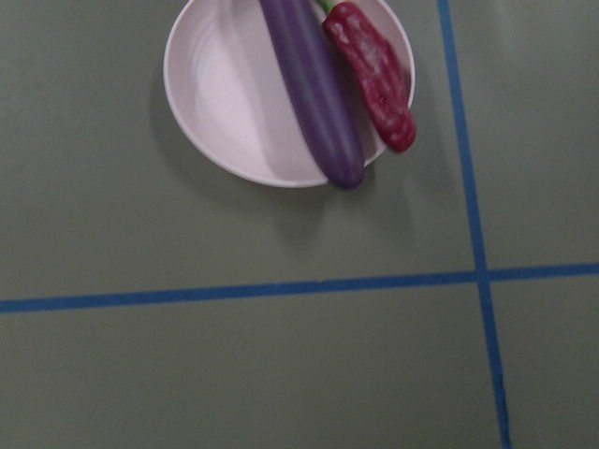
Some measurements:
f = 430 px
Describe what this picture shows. A long purple eggplant and a red chili pepper rest on a pale pink plate, on a gray surface marked with blue lines.
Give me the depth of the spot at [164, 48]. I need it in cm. 37 cm
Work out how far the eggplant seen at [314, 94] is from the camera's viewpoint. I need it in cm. 32 cm
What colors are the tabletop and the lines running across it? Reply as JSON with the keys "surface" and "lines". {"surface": "gray", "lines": "blue"}
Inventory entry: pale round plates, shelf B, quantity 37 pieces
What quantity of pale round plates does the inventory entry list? 37 pieces
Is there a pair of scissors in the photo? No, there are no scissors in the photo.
